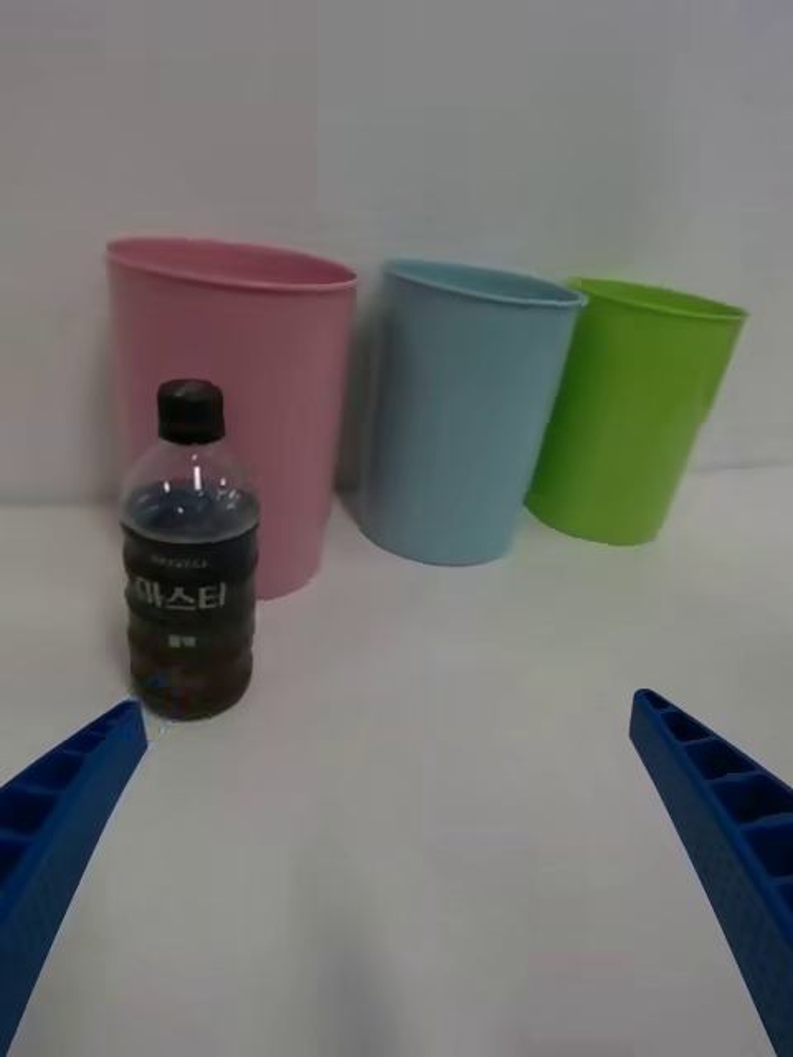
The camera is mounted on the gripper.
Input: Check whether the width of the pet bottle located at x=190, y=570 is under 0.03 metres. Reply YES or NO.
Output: NO
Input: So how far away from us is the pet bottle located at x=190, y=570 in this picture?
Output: Close to 31 centimetres.
